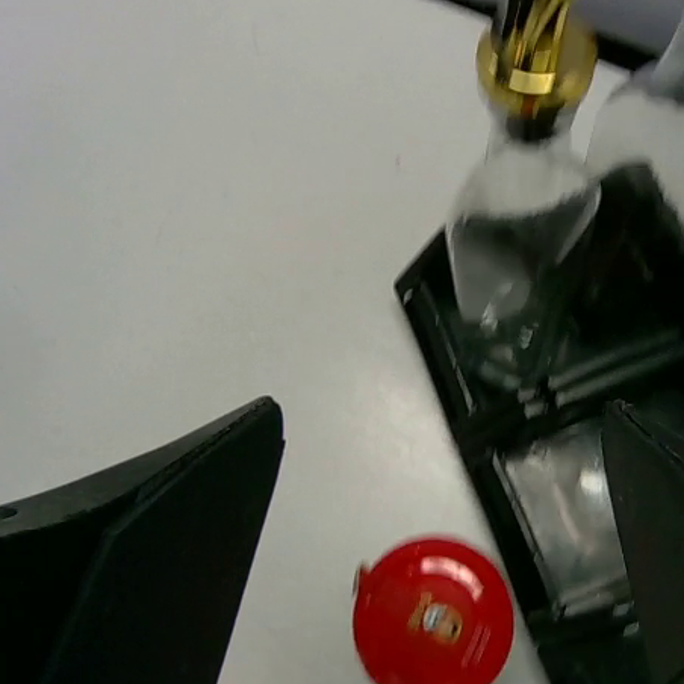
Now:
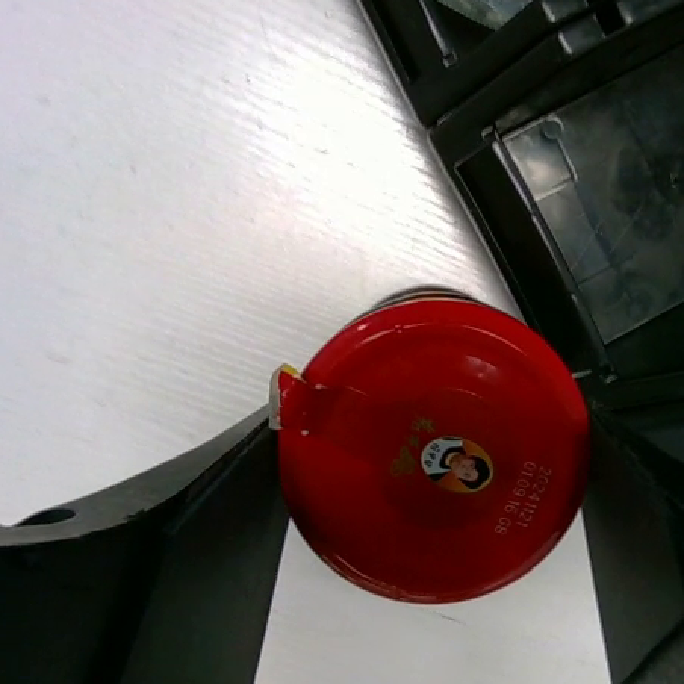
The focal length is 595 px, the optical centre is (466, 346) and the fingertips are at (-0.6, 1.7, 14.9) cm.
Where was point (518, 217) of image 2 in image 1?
[506, 506]
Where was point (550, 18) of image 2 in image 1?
[519, 400]
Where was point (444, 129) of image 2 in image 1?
[466, 445]
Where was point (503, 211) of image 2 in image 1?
[497, 500]
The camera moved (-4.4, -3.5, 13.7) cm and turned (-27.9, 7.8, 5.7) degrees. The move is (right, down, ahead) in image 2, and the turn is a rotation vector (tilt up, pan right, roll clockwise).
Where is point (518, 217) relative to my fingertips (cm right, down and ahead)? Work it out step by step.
In image 1: (506, 506)
Lens distortion: small
With the camera's turn undone = (506, 506) rotated by (27.9, -7.8, -5.7) degrees = (424, 210)
Shift in x = 424 - 518 = -94 px
Pixels from centre = 424 - 466 = -42 px
Depth = (focal length * move right - pixels from centre * move ahead) / shift = (595 * (-4.4) - (-42) * 13.7) / (-94) = (-2618 - (-575.4)) / (-94) = -2042.6 / (-94) = 21.7 cm
Right of the camera = (x - centre x) * depth / focal length = (518 - 466) * 21.7 / 595 = 1.9 cm
Down from the camera = (y - centre y) * depth / focal length = (217 - 346) * 21.7 / 595 = -4.7 cm
Offset = (right, down, depth) - fingertips = (1.9, -4.7, 21.7) - (-0.6, 1.7, 14.9) = (2.5, -6.4, 6.8) cm
If I closed now, would that point be between the fingertips? no
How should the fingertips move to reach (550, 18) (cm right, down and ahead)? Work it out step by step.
In image 1: (519, 400)
Lens distortion: small
With the camera's turn undone = (519, 400) rotated by (27.9, -7.8, -5.7) degrees = (427, 95)
Shift in x = 427 - 550 = -123 px
Pixels from centre = 427 - 466 = -39 px
Depth = (focal length * move right - pixels from centre * move ahead) / shift = (595 * (-4.4) - (-39) * 13.7) / (-123) = (-2618 - (-534.3)) / (-123) = -2083.7 / (-123) = 16.9 cm
Right of the camera = (x - centre x) * depth / focal length = (550 - 466) * 16.9 / 595 = 2.4 cm
Down from the camera = (y - centre y) * depth / focal length = (18 - 346) * 16.9 / 595 = -9.3 cm
Offset = (right, down, depth) - fingertips = (2.4, -9.3, 16.9) - (-0.6, 1.7, 14.9) = (3.0, -11.0, 2.0) cm
If I closed now, would that point be between the fingertips? no
